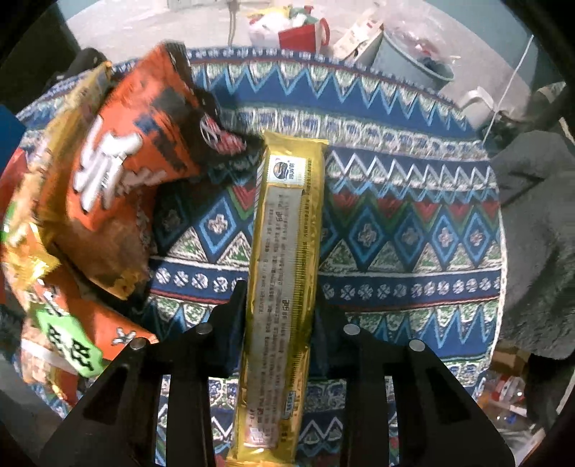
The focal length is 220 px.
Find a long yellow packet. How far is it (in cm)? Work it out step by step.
Pixel: (284, 263)
Opposite edges: (247, 299), (313, 306)
Size in pixels = sqrt((313 - 247)^2 + (306 - 299)^2) = 66 px
Actual size: about 2.9 cm
Distance from the camera = focal length * actual size / size in pixels = 220 * 2.9 / 66 = 9.7 cm
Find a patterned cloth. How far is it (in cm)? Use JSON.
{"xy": [412, 235], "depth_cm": 15.1}
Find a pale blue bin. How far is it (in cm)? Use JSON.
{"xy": [392, 60], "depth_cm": 39.2}
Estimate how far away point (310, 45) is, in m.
0.417
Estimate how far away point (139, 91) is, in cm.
8.3
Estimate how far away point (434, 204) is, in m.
0.153
